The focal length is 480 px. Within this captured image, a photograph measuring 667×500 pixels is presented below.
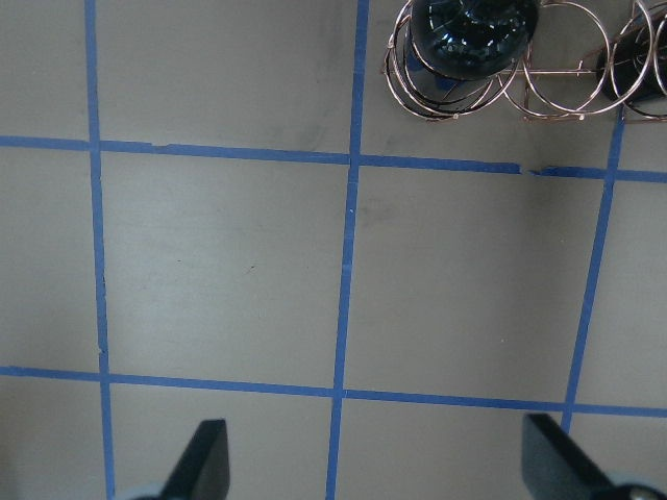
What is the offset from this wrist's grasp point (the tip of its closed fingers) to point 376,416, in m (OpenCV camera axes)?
(0.028, 0.117, 0.343)

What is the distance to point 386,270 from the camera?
46.8cm

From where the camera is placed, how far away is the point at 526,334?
47.8 centimetres

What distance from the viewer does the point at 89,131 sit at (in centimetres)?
44.9

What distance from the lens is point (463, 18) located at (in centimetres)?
25.1

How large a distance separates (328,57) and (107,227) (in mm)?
265

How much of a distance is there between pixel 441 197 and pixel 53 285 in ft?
1.291

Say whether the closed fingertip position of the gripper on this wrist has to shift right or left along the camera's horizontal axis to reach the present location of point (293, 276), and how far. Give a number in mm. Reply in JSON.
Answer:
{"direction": "left", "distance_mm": 56}

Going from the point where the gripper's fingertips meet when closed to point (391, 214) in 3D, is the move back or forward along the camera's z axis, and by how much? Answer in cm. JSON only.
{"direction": "forward", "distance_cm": 29.7}

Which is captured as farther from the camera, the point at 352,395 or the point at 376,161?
the point at 352,395

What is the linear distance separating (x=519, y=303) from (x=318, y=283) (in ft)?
0.649

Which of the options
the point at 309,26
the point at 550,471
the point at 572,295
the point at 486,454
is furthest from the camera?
the point at 486,454

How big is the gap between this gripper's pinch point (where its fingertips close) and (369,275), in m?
0.313

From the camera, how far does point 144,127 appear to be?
1.463ft

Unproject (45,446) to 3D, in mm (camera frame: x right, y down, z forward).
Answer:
(-323, 219, 524)

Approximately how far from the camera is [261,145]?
44.6 cm

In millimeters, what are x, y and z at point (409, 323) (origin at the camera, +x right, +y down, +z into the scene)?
(69, 76, 479)

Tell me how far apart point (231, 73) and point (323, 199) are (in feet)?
0.459

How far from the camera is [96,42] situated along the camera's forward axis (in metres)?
0.431

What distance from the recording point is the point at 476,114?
0.434 metres

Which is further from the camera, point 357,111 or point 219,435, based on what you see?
point 357,111

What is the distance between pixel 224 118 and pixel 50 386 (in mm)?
340

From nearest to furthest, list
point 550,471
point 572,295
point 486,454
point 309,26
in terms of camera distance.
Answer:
point 550,471
point 309,26
point 572,295
point 486,454

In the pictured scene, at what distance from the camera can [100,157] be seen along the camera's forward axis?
45.3 cm

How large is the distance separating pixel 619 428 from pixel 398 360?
0.242m

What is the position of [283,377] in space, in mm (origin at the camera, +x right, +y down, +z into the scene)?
(-58, 135, 497)

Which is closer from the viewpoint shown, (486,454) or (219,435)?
(219,435)
